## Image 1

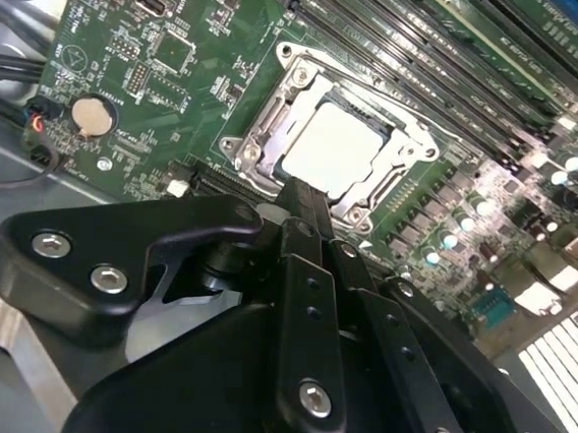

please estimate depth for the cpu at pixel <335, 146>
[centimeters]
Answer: 21.2
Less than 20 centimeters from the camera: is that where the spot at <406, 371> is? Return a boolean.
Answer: True
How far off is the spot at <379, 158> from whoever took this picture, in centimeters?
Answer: 21.7
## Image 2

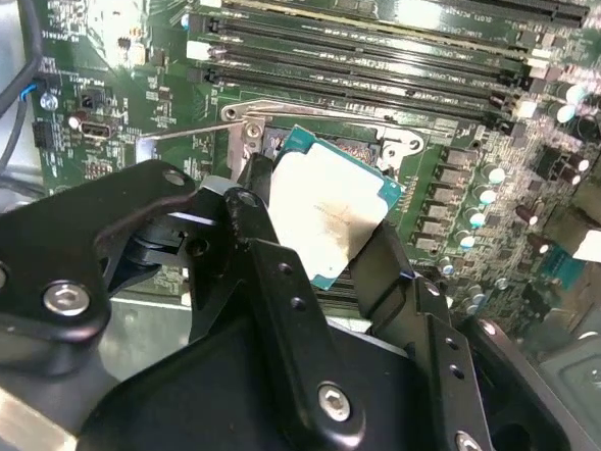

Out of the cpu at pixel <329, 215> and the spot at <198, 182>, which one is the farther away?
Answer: spot at <198, 182>
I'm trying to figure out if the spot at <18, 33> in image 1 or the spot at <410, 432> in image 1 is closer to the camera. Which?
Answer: spot at <410, 432> in image 1
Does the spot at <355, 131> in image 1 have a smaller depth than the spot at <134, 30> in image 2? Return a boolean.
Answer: False
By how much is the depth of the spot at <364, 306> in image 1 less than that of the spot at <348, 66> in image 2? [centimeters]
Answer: 9.3
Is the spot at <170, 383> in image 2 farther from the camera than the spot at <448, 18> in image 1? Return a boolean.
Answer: False
